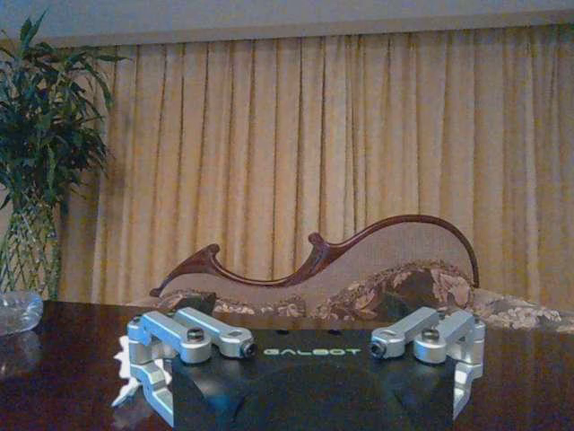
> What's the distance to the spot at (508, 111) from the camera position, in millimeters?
approx. 2277mm
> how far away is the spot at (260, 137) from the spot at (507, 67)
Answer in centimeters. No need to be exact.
approx. 170cm
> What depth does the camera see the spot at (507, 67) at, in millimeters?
approx. 2299mm
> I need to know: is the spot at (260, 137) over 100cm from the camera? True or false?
true
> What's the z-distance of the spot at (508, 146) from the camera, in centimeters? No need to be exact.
approx. 226cm
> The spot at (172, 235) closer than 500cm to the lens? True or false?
true
